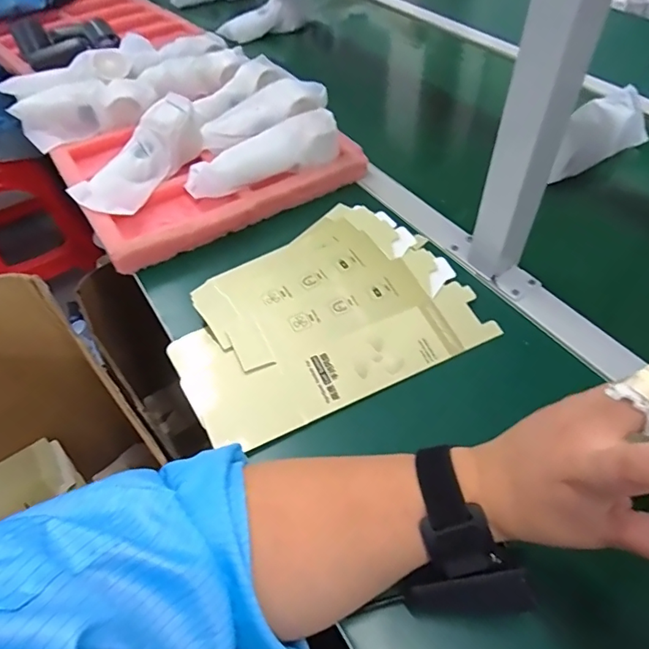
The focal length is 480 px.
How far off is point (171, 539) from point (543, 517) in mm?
198

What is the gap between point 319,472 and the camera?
303 mm

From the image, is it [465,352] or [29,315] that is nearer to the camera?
[465,352]

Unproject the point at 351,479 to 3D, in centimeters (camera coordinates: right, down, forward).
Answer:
(1.7, 9.4, 29.3)

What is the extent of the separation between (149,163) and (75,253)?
0.933 m

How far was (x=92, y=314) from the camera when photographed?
2.833 feet

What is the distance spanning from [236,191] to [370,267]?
19.5 centimetres

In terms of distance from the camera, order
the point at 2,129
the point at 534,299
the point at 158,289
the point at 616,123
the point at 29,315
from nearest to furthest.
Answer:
1. the point at 534,299
2. the point at 158,289
3. the point at 616,123
4. the point at 29,315
5. the point at 2,129

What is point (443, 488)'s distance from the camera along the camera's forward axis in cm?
27.1

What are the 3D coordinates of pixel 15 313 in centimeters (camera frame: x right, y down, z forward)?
(-52.6, -1.8, 81.9)

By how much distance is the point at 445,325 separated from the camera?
0.456m

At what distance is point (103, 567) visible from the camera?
242 millimetres

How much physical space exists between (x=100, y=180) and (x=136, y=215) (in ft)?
0.202

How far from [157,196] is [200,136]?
10.0 centimetres

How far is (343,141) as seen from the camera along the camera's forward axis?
597 mm

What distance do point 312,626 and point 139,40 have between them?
789 mm

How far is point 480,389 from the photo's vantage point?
0.430 m

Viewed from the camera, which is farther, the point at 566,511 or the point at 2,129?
the point at 2,129

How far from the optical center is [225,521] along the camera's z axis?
0.911 ft

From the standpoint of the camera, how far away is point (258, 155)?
552 mm

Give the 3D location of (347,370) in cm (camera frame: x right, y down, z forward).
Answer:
(2.0, 4.0, 42.3)

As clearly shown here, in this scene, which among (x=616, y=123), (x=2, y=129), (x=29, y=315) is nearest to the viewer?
(x=616, y=123)

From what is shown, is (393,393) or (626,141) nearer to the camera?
(393,393)
